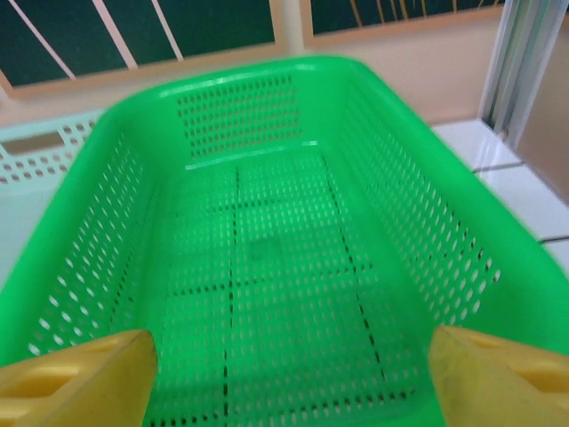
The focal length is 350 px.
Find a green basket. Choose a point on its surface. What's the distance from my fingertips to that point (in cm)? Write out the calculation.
Where the fingertips would meet: at (292, 346), depth: about 9.3 cm
Green basket: at (268, 215), depth: about 33.8 cm
Forward = object depth - fingertip depth = 33.8 - 9.3 = 24.5 cm
Right of the fingertips: about -1.8 cm
Down from the fingertips: about -3.6 cm
Distance = sqrt(forward^2 + right^2 + down^2) = sqrt(24.5^2 + (-1.8)^2 + (-3.6)^2) = 24.8 cm
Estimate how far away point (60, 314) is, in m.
0.198
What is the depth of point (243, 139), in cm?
40.8
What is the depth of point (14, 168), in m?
0.417
